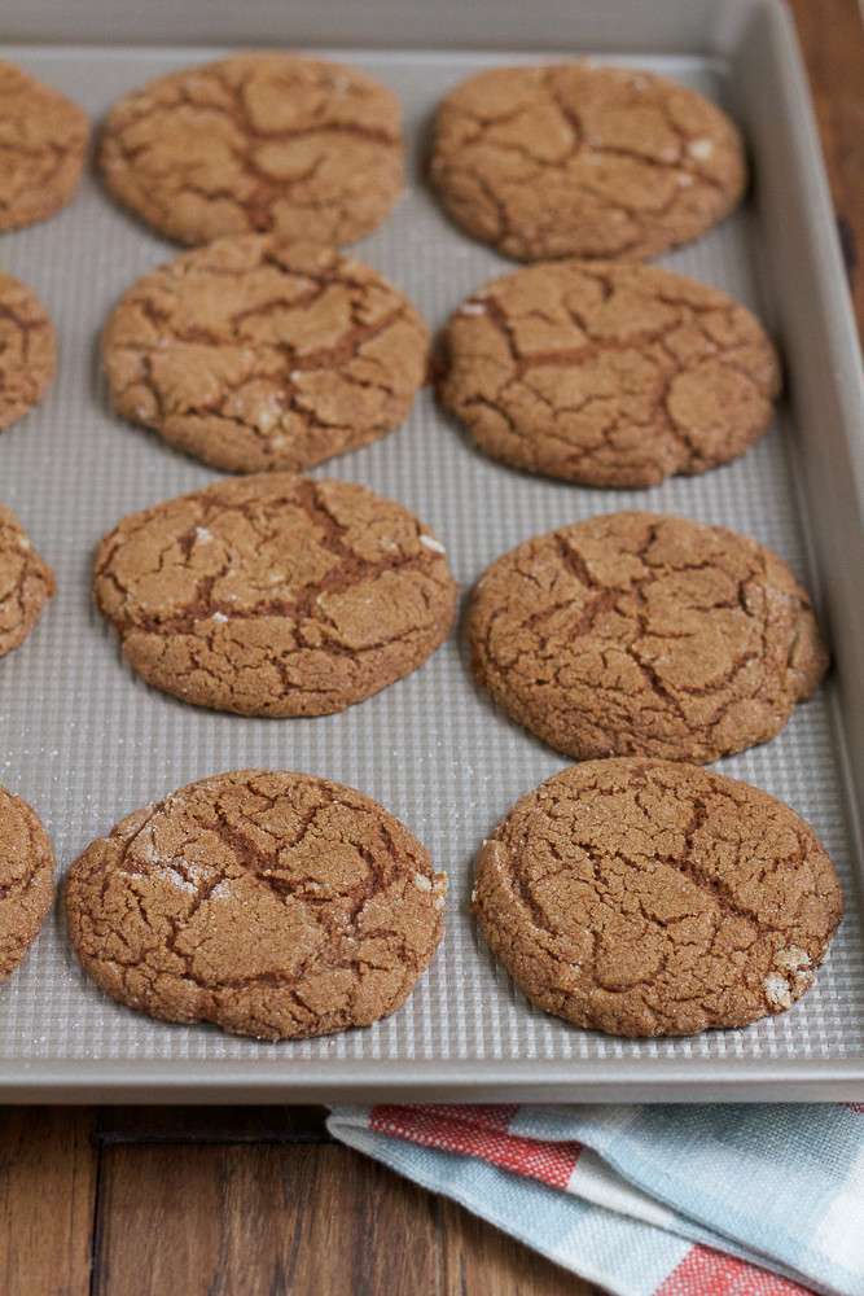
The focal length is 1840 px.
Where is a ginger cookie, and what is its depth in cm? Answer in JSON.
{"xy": [257, 907], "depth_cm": 38.1}
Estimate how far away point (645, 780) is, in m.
0.400
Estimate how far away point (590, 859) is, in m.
0.390
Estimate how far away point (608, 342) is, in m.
0.458
